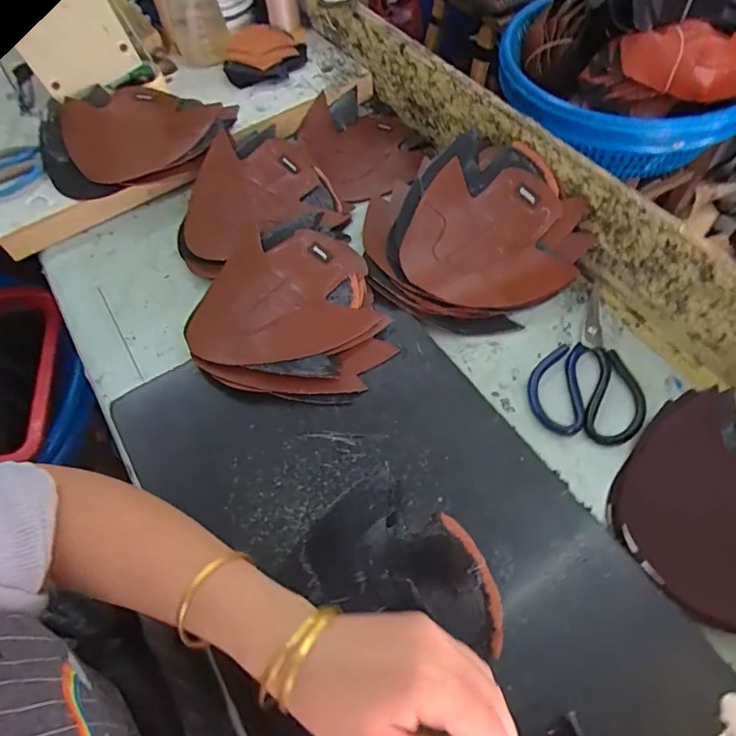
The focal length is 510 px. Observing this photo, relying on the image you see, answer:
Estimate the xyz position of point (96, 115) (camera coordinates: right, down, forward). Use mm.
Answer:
(-358, -333, 684)

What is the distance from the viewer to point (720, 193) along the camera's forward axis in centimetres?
142.7

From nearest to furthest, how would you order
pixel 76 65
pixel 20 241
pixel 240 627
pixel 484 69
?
pixel 240 627 < pixel 20 241 < pixel 76 65 < pixel 484 69

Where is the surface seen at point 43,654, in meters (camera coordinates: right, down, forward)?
(-0.159, 0.140, 0.249)

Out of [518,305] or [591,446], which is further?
[518,305]

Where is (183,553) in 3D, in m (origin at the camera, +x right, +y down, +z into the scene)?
(-0.115, 0.116, 0.318)

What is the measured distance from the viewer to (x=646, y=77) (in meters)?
0.91

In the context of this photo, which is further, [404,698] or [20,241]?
[20,241]

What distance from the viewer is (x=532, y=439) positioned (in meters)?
0.48

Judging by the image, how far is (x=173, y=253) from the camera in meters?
0.62

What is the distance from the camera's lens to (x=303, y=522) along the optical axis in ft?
1.36

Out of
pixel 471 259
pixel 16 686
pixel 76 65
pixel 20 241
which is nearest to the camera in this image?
pixel 16 686

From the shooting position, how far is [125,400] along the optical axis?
49.7 centimetres

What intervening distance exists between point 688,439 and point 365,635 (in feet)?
1.13

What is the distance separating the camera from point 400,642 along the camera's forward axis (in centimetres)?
24.0

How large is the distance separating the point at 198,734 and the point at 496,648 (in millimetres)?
222

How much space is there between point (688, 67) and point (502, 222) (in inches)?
25.11

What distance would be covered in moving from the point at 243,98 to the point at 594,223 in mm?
508

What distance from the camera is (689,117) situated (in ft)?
3.06

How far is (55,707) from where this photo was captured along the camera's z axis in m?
0.23

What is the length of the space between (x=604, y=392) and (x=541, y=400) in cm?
6.0

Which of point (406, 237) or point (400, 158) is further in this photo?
point (400, 158)

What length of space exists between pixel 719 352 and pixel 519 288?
0.20m
